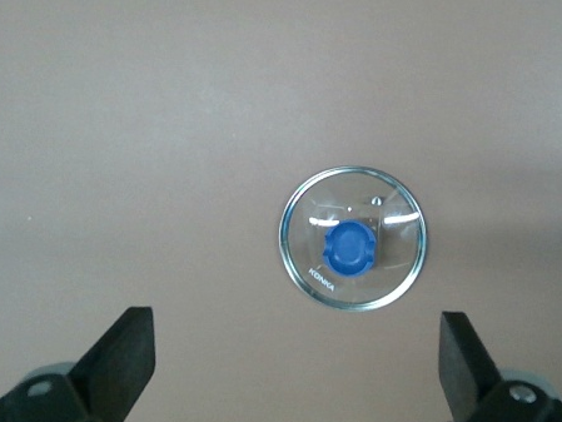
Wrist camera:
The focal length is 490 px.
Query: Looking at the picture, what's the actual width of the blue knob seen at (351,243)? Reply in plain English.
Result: roughly 2.1 inches
